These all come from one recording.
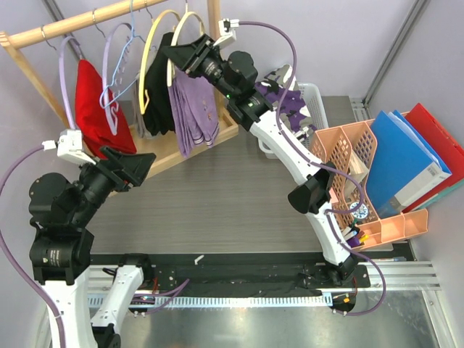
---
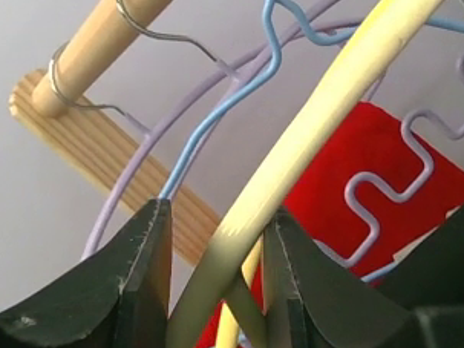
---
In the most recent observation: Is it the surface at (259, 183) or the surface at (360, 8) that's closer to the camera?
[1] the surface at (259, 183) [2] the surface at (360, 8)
[1] the surface at (259, 183)

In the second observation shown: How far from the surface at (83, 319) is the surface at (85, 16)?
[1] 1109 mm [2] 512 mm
[2] 512 mm

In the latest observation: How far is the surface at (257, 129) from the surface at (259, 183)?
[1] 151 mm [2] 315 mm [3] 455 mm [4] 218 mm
[3] 455 mm

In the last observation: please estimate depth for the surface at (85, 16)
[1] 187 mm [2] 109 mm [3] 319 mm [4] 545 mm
[4] 545 mm

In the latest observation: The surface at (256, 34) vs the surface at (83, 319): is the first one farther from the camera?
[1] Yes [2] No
[1] Yes

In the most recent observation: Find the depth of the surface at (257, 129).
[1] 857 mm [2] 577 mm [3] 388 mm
[2] 577 mm

